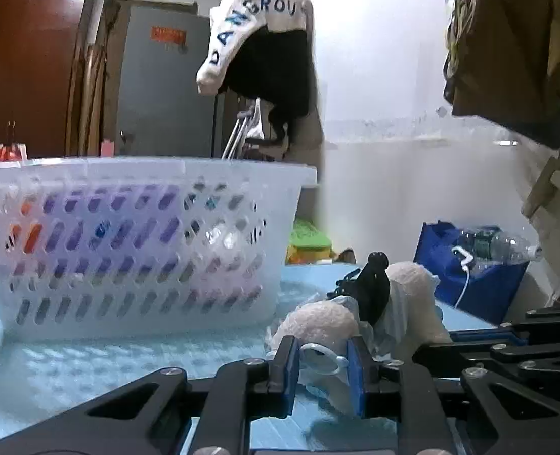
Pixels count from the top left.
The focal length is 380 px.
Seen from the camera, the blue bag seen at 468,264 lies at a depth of 68.7 cm.
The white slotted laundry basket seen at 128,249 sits 24.8 cm from the camera.
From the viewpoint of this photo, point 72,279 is 23.6 cm away.
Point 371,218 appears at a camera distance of 117.7 cm.
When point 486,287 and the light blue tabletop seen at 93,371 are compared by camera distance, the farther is point 486,287.
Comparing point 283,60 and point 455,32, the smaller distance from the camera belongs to point 455,32.
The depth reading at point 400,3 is 101.2 cm.
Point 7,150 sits 188.8 cm from the camera.
